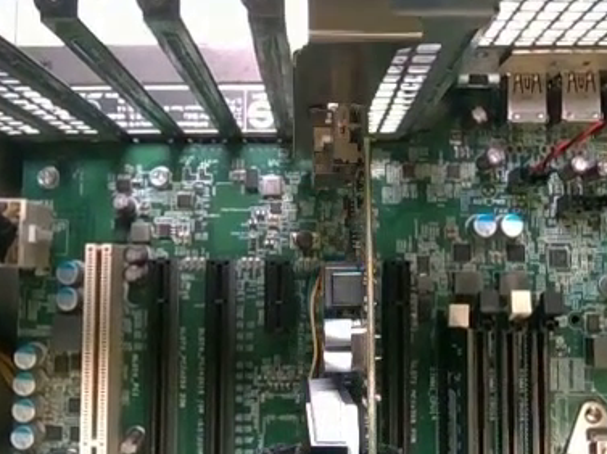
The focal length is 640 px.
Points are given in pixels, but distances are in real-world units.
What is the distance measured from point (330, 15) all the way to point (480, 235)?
5.00 inches

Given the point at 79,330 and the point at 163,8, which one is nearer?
the point at 163,8

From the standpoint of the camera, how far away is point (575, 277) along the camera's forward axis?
0.22m

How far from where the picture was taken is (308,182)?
0.752 ft

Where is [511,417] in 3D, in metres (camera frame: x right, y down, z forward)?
(0.071, 0.066, 0.218)

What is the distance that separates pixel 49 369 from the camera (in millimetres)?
224

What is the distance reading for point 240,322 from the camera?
0.740 feet

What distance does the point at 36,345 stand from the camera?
0.22 m

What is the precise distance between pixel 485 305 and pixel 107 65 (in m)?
0.14

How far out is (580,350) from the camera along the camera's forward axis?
222 millimetres

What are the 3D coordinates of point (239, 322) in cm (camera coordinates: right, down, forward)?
(-2.3, 3.4, 22.5)

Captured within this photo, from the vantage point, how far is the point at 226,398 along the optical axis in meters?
0.22

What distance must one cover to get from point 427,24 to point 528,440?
6.13 inches

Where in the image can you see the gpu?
(335, 317)

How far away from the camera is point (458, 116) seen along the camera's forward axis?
0.752 feet

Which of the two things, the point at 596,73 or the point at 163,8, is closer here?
the point at 163,8

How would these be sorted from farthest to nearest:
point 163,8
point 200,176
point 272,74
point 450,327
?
point 200,176 → point 450,327 → point 272,74 → point 163,8

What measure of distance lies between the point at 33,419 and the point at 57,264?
5.5 centimetres
